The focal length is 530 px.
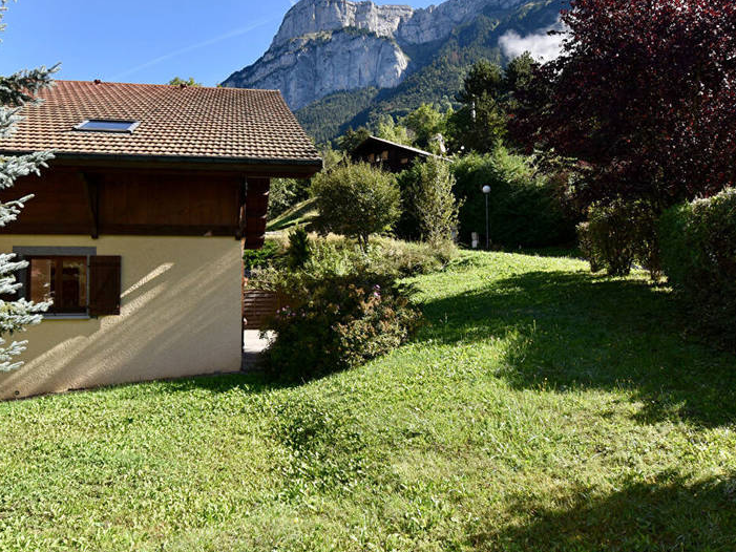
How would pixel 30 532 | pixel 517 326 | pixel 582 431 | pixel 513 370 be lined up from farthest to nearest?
pixel 517 326, pixel 513 370, pixel 582 431, pixel 30 532

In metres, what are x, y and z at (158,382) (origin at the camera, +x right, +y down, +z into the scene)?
(-3.79, 1.90, 9.19)

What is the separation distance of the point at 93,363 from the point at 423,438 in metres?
6.82

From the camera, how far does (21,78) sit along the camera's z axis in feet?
19.1

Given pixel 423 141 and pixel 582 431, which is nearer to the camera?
pixel 582 431

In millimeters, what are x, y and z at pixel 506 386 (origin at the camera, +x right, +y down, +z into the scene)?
(1540, 1261, 6297)

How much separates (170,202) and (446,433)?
266 inches

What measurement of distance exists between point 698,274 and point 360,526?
575 centimetres

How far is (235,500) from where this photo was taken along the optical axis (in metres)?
4.75

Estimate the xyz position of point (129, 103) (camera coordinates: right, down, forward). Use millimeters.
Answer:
(-5493, -3957, 11582)

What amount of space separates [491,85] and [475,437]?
147ft

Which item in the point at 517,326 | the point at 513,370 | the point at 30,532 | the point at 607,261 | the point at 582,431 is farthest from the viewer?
the point at 607,261

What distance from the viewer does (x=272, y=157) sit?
29.2ft

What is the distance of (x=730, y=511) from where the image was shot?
3.67 m

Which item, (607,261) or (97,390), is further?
(607,261)

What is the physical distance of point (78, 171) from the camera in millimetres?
8799

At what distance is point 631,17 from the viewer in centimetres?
932

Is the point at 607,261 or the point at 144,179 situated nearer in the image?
the point at 144,179

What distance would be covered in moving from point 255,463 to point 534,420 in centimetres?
285

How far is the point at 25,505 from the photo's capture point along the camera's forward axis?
15.4 feet

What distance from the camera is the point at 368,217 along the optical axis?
914 inches

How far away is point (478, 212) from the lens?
30.1 metres

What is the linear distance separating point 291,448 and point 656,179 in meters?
7.49
